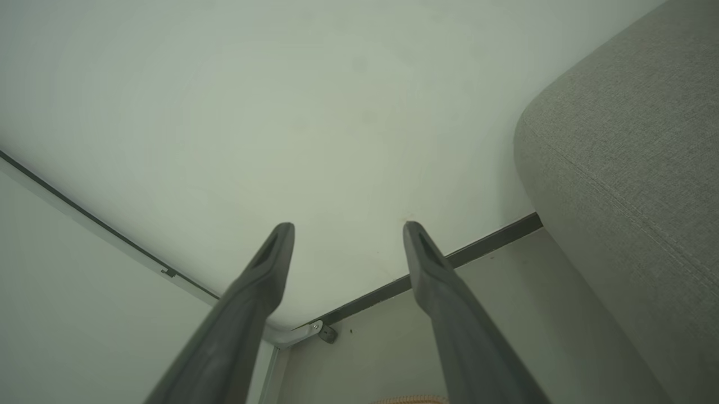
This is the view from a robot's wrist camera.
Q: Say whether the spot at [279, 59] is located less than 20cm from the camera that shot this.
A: No.
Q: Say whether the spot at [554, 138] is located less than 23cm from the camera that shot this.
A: No.
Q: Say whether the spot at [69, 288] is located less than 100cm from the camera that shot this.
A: Yes.
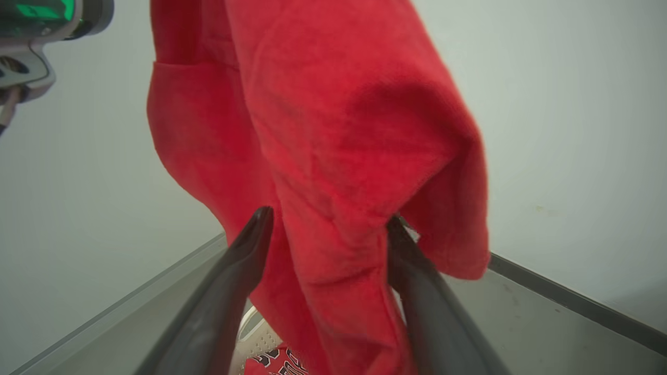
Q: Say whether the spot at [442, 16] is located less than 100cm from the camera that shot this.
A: Yes.
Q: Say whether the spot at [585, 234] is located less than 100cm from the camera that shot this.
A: Yes.
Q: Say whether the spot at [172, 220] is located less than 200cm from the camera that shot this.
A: Yes.
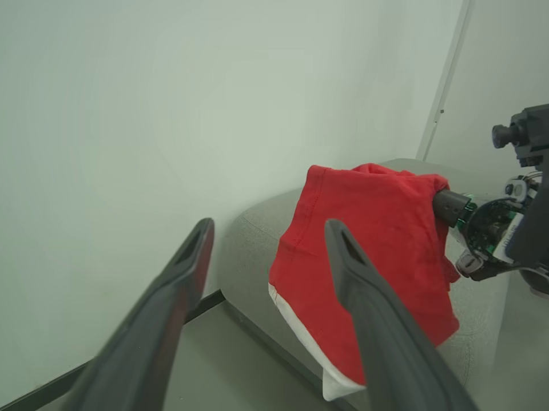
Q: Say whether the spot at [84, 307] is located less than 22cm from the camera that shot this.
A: No.
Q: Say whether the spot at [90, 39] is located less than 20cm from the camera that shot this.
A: No.
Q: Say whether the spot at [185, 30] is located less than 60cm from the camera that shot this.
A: Yes.
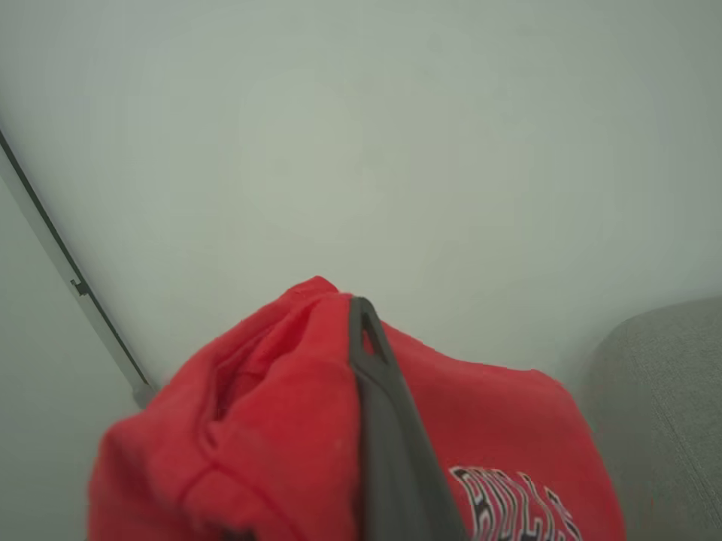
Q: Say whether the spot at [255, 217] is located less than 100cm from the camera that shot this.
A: Yes.
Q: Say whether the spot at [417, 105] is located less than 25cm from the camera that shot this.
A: No.
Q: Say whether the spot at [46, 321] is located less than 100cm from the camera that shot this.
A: Yes.
